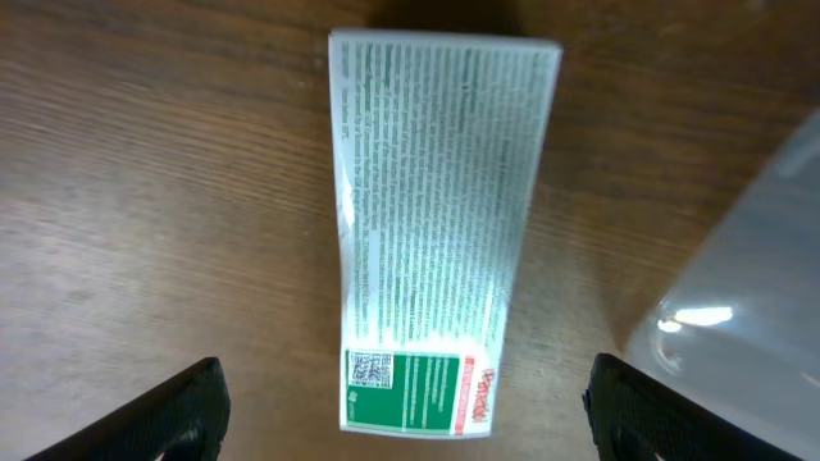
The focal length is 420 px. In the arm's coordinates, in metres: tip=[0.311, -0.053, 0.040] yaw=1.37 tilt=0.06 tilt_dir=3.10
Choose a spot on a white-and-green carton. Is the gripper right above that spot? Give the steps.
White-and-green carton: at (442, 95)
Where the gripper would land: (409, 320)
Offset right in the image ≈ 0.007 m
Offset up in the image ≈ 0.060 m
Image right, in the arm's axes = (cos(yaw), sin(yaw)) = (cos(1.37), sin(1.37)) = (0.199, 0.980)
Image up, in the arm's axes = (-sin(yaw), cos(yaw)) = (-0.980, 0.199)
Move = offset right × image right + offset up × image up = 0.007 × (0.199, 0.980) + 0.060 × (-0.980, 0.199) = (-0.057, 0.019) m
Target = tip + move = (0.311, -0.053) + (-0.057, 0.019) = (0.254, -0.034) m
Length of the move = √((-0.057)² + 0.019²) = 0.060 m
Lined up (within 0.02 m)? 0.060 ≥ 0.02, so no
